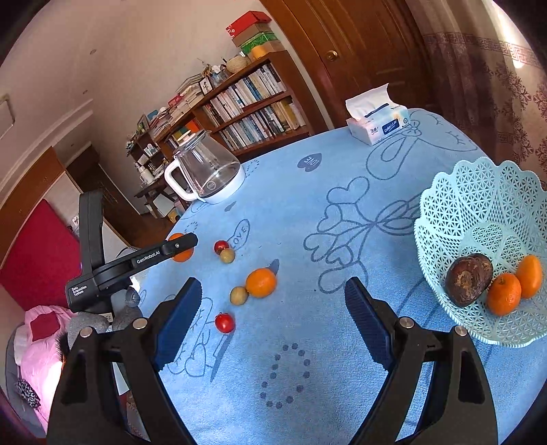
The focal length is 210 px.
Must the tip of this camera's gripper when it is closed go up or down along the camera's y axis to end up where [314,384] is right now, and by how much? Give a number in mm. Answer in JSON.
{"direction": "down", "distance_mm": 118}

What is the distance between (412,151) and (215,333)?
1.460 ft

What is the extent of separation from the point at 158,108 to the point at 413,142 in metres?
2.381

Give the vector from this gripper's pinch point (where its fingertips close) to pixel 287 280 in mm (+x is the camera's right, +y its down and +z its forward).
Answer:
(20, 38, 146)

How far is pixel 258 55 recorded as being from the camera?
36.23 inches

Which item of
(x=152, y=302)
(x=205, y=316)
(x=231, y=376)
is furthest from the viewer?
(x=152, y=302)

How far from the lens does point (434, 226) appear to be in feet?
0.575

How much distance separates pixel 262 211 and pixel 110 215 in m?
4.848

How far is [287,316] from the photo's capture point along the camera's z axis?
235 mm

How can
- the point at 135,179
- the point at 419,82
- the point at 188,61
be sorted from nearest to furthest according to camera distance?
1. the point at 419,82
2. the point at 188,61
3. the point at 135,179

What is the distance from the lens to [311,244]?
0.970 ft

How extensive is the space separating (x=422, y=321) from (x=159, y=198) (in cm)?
348.3

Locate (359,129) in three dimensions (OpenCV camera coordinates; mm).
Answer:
(190, -204, 390)

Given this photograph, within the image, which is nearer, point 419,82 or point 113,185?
point 419,82

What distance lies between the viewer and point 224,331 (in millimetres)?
249

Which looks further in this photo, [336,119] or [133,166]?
[133,166]

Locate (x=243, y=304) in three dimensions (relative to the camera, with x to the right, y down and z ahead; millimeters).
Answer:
(-39, 113, 280)

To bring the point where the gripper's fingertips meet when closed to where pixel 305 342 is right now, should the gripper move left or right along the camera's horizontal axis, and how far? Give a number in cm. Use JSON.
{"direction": "right", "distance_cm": 3.6}

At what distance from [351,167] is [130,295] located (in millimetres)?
400

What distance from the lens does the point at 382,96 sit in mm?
364

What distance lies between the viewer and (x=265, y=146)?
1.521m

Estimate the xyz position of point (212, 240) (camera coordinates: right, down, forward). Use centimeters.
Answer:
(-12.6, 3.5, 44.0)

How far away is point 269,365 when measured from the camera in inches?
7.70

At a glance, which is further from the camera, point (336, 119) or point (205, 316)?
point (336, 119)

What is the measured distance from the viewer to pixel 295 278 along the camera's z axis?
0.881 feet

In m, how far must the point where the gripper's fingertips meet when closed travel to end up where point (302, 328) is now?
0.121

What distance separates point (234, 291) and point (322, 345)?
5.61 inches
